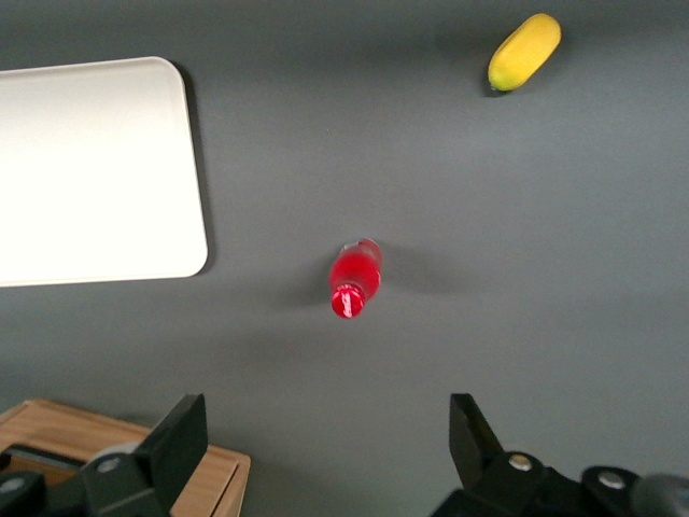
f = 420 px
Figure out whether the surface at 432,184 or the yellow lemon is nearer the camera. Use a full sentence.
=> When the yellow lemon and the surface at 432,184 are compared by distance to the camera, the closer is the yellow lemon.
So how far away from us is the surface at 669,419 in this picture? [cm] Use a full sentence.
=> The surface at 669,419 sits 54.9 centimetres from the camera.
Distance between the surface at 643,373 and the tray at pixel 97,172 please
[cm] Use a full sentence.
=> From the surface at 643,373 to the tray at pixel 97,172 it is 75.2 centimetres.
How far is the surface at 590,298 from where the picture was taken? [cm] Use a full sentence.
=> From the viewpoint of this photo, the surface at 590,298 is 52.1 centimetres away.
Do you have the coke bottle in sight?
=> yep
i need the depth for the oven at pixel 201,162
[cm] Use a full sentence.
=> I can't spot any oven.
